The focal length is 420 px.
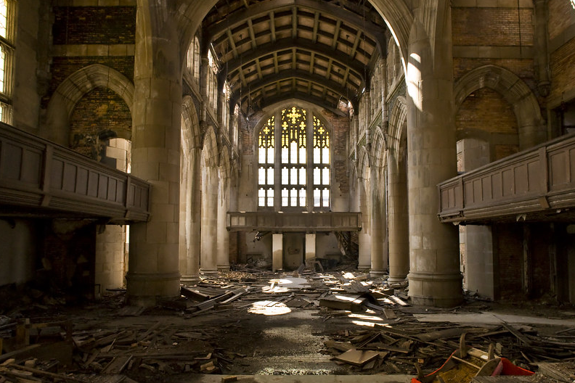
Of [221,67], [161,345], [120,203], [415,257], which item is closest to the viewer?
[161,345]

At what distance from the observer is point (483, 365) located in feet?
16.6

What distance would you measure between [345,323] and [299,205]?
21.6m

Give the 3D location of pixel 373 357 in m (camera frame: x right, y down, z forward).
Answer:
(1.43, 2.77, 6.78)

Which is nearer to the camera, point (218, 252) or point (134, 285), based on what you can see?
point (134, 285)

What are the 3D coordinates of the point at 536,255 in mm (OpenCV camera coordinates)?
(7727, 2005, 12753)

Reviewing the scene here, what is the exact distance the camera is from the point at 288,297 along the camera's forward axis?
1434 centimetres

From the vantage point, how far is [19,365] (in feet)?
15.4

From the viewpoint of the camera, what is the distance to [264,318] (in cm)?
1076

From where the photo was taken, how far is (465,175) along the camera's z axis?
10.9 m

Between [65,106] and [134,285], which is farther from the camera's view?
[65,106]

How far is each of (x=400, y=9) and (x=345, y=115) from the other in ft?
58.2

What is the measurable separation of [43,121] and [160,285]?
7146 millimetres

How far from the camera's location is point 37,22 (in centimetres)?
1417

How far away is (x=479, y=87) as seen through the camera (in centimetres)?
1369

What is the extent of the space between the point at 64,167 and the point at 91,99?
7908mm

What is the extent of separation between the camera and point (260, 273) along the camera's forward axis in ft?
80.1

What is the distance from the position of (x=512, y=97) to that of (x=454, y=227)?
486cm

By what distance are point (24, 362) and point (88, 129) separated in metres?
11.6

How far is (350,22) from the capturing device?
63.7ft

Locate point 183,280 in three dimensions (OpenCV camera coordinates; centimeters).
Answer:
(-431, 370, 1715)

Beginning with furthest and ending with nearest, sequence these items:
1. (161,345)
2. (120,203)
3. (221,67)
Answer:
(221,67) > (120,203) > (161,345)

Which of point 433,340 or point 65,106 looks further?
point 65,106
